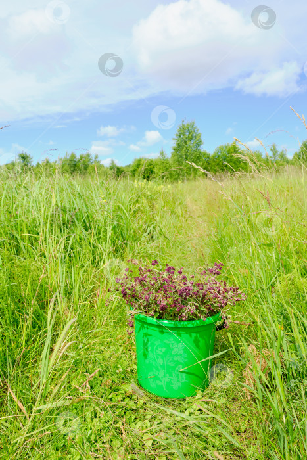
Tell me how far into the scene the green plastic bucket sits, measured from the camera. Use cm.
Roughly 118cm.
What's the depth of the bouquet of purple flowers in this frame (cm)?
Roughly 125cm.
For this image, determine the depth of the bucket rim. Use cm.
Roughly 115cm.
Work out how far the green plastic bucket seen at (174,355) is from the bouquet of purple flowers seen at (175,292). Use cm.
Roughly 21cm.
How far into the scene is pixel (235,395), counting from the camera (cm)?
Roughly 118cm.
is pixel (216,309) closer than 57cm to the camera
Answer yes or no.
No.
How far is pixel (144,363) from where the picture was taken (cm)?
Roughly 125cm.
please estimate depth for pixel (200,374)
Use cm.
Roughly 122cm.
